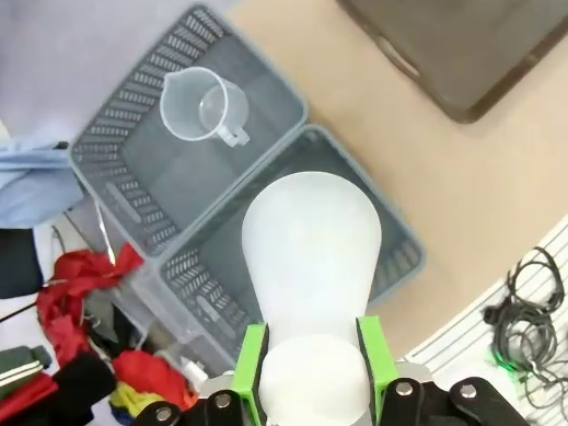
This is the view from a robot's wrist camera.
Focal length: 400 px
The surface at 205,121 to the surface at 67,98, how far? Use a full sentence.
A straight line from the surface at 205,121 to the surface at 67,98 would be 149 centimetres long.
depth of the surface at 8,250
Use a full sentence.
The picture puts the surface at 8,250 at a depth of 136 centimetres.
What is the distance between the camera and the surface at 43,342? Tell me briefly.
The surface at 43,342 is at a depth of 198 centimetres.
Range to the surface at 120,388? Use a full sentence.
The surface at 120,388 appears at a camera distance of 153 centimetres.
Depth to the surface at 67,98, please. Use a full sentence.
In camera coordinates, the surface at 67,98 has a depth of 168 centimetres.
